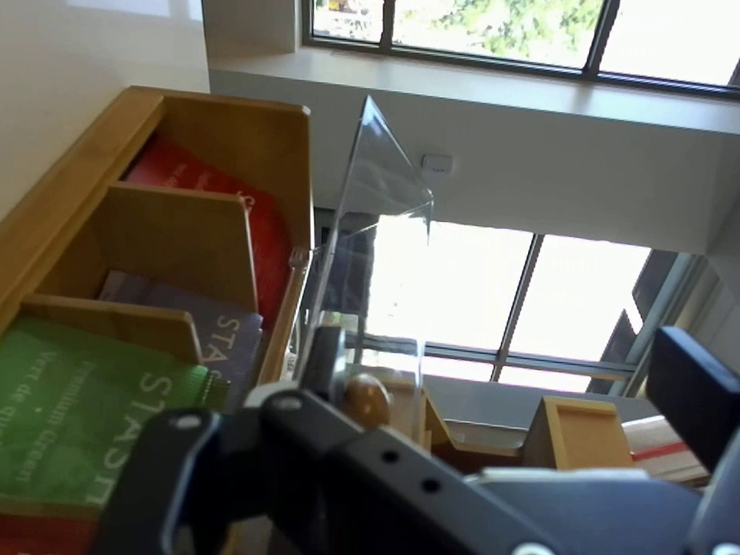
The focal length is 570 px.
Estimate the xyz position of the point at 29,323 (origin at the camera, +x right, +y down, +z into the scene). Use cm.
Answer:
(-11.7, 1.6, 19.9)

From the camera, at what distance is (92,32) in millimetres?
257

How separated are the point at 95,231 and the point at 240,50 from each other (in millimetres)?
2216

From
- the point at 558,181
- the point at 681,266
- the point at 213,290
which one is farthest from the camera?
the point at 681,266

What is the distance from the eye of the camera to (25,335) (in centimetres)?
19.6

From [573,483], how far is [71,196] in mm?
212

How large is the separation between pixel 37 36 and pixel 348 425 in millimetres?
207

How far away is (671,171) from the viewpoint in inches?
84.88

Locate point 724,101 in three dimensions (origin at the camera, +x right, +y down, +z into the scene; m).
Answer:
(1.435, -0.715, 2.251)

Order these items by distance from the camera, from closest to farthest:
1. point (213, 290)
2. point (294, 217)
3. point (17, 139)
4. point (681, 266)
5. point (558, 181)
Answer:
point (17, 139) → point (213, 290) → point (294, 217) → point (558, 181) → point (681, 266)

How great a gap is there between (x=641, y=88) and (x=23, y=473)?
8.521 feet

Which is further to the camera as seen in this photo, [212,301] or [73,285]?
[212,301]

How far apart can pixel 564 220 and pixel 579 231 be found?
8.8cm

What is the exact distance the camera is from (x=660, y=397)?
0.489 feet

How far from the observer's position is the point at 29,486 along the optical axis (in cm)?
17.1

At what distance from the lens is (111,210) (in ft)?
0.831

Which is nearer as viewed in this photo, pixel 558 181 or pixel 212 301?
pixel 212 301

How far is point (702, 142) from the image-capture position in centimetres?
207.2

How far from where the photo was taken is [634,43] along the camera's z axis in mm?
2275

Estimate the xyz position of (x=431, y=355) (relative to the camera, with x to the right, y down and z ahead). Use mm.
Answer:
(363, 463, 3331)

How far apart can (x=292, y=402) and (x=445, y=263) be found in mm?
2828

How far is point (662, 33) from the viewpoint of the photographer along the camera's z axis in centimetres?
224.1

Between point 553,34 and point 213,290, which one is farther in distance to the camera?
point 553,34
